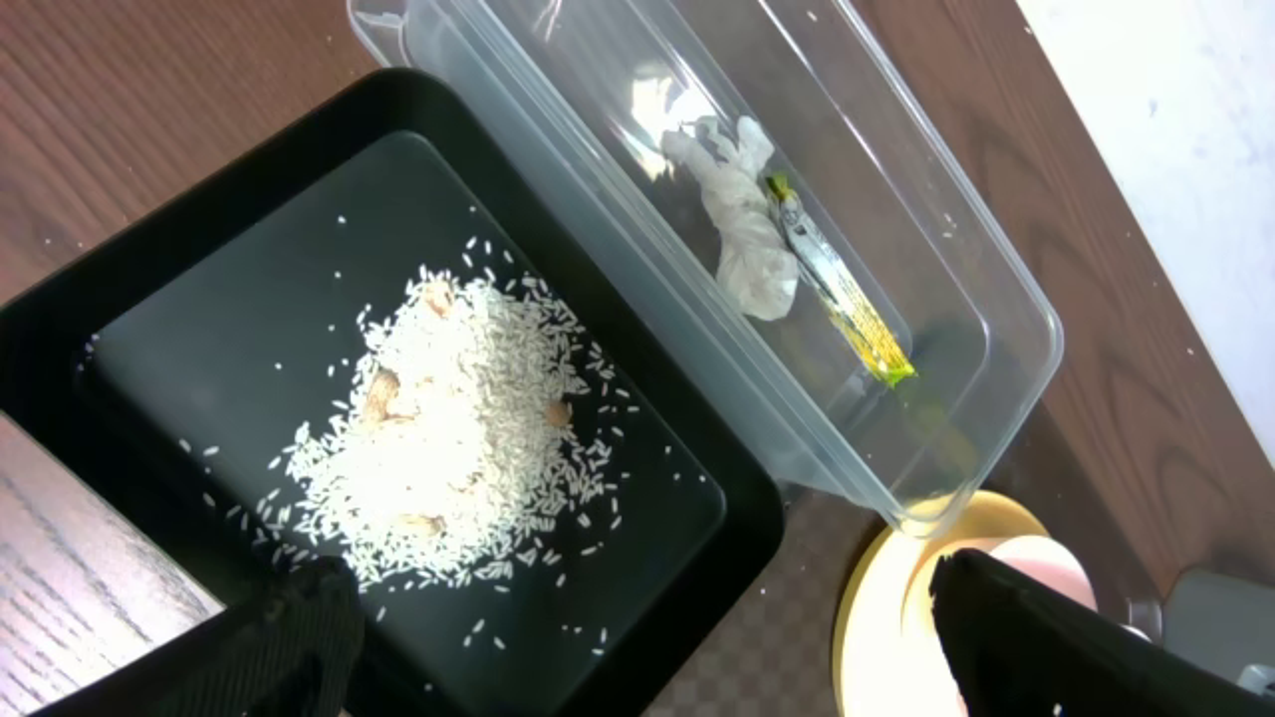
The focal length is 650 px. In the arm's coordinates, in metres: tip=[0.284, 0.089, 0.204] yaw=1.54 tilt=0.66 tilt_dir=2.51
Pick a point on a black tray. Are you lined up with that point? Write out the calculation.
Black tray: pixel (144, 341)
Where the gripper would land if lowered straight down: (449, 466)
Offset right in the picture ≈ -0.117 m
Offset up in the picture ≈ 0.050 m
Picture right, in the arm's axes = (cos(yaw), sin(yaw)) = (cos(1.54), sin(1.54)) = (0.031, 1.000)
Picture up, in the arm's axes = (-sin(yaw), cos(yaw)) = (-1.000, 0.031)
Move = offset right × picture right + offset up × picture up = -0.117 × (0.031, 1.000) + 0.050 × (-1.000, 0.031) = (-0.054, -0.115) m
Target = tip + move = (0.284, 0.089) + (-0.054, -0.115) = (0.230, -0.026) m
Distance to move = √((-0.054)² + (-0.115)²) = 0.127 m
Lined up (within 0.02 m)? 0.127 ≥ 0.02, so no
